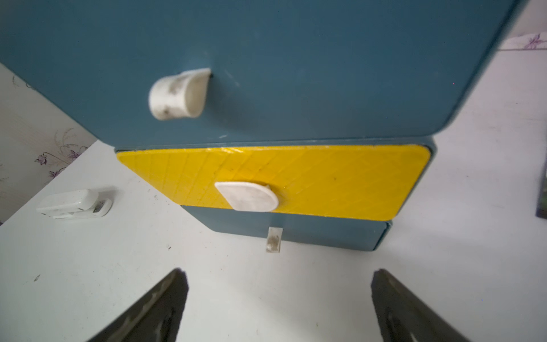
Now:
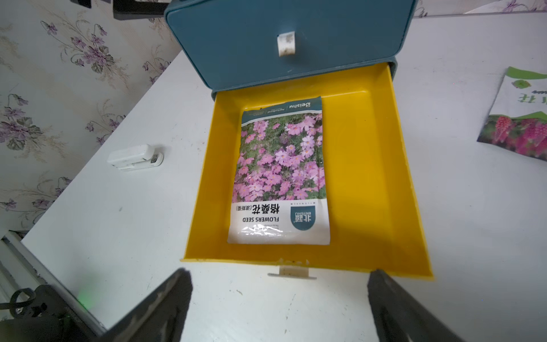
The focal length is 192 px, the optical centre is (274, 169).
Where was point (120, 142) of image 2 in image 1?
[71, 179]
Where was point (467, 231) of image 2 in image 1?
out of view
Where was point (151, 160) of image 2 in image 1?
[94, 208]
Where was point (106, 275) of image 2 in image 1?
out of view
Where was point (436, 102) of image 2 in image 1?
[464, 153]
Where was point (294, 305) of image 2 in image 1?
out of view
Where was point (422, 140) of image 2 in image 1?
[453, 207]
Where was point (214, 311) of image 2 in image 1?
out of view
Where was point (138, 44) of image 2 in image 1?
hidden
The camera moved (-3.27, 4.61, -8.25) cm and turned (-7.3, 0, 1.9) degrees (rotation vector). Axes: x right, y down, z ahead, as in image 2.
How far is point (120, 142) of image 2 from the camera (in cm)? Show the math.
In image 1: (71, 179)
Lens distortion: small
With the camera's turn undone = (71, 179) rotated by (7.3, 0, -1.9) degrees = (71, 161)
Disparity in x = 71 - 120 = -49 px
Pixels from centre = 71 - 274 = -203 px
Depth = (focal length × move right - pixels from centre × move ahead) / disparity = (192 × (-3.27) - (-203) × (-8.25)) / (-49) = (-627.84 - 1674.75) / (-49) = -2302.59 / (-49) = 47.0 cm
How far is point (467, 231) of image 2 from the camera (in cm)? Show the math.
In image 1: out of view, so can't triangulate
Depth ≈ 22.1 cm
